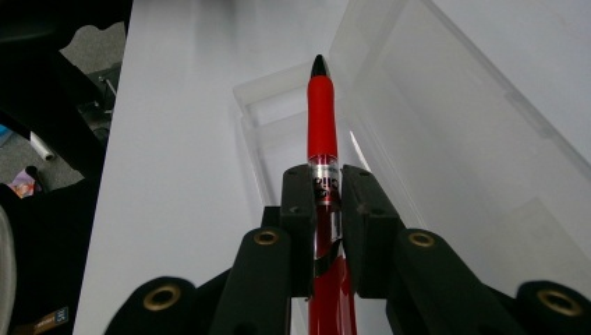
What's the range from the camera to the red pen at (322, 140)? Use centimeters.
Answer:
9.8 cm.
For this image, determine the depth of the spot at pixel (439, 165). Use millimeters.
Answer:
175 mm.
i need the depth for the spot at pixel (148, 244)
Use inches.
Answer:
7.5 in.
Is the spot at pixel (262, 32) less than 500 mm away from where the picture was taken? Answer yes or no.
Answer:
Yes.
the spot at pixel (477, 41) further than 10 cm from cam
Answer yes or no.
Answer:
Yes.
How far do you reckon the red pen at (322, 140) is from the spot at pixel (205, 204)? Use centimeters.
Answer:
12.5 cm.
